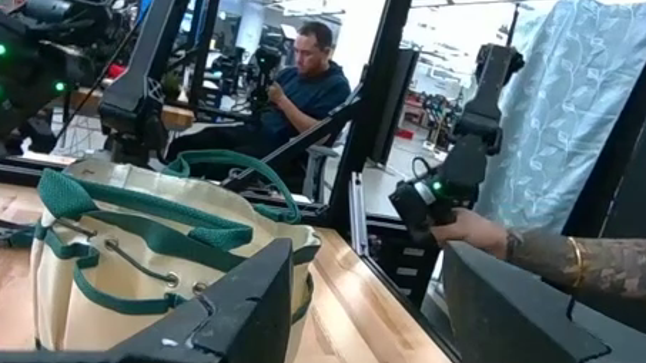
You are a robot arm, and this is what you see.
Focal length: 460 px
Query: Estimate the camera's range to the spot at pixel (226, 316). Report lengths in millimeters.
Result: About 69 mm.
Query: what depth is the spot at pixel (555, 346) at
Report lengths in millimeters.
Result: About 61 mm.
Query: Compute the depth of the spot at pixel (32, 12) in camera coordinates. Report lengths in millimeters.
Result: About 482 mm.
Query: Which one is more in the foreground, the spot at pixel (47, 138) or the spot at pixel (489, 350)?
Result: The spot at pixel (489, 350).
